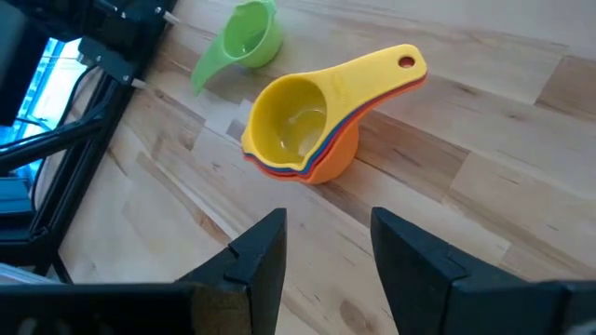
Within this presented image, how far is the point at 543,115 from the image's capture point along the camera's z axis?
0.198m

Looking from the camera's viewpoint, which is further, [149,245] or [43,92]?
[43,92]

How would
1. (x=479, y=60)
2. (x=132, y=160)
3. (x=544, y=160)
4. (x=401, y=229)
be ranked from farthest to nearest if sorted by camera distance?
(x=132, y=160) → (x=479, y=60) → (x=544, y=160) → (x=401, y=229)

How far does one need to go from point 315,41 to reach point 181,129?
7.97 inches

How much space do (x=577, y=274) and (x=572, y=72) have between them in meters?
0.127

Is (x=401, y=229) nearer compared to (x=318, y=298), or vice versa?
(x=401, y=229)

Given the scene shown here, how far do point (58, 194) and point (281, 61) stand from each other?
17.04 inches

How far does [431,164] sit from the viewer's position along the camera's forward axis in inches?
8.97

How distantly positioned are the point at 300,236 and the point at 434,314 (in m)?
0.211

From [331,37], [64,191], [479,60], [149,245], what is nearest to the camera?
[479,60]

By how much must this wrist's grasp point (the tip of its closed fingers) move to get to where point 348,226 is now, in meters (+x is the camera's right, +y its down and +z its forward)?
(0.026, 0.029, 0.142)

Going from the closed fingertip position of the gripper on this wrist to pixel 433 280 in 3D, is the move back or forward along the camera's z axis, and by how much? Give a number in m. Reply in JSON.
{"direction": "back", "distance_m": 0.044}

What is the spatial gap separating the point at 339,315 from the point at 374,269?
0.048 m

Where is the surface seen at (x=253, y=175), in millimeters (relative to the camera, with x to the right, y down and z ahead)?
(-52, 7, 311)

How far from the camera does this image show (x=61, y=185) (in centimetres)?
47.9

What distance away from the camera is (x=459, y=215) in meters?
0.212

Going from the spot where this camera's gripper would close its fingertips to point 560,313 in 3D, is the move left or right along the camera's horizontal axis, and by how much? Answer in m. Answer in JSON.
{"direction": "right", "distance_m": 0.021}

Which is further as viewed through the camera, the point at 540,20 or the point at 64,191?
the point at 64,191

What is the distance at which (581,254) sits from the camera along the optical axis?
17.7 centimetres

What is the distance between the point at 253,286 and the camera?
0.199ft

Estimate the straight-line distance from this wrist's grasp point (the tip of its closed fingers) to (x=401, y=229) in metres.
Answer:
0.029

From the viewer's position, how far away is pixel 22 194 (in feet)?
1.854

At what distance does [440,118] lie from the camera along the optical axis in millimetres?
230

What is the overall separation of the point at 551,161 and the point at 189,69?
15.60 inches

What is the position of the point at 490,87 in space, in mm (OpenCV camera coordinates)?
(134, -59, 217)

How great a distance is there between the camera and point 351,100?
20.2 centimetres

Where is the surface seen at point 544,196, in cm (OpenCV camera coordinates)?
(15.2, 1.8, 19.0)
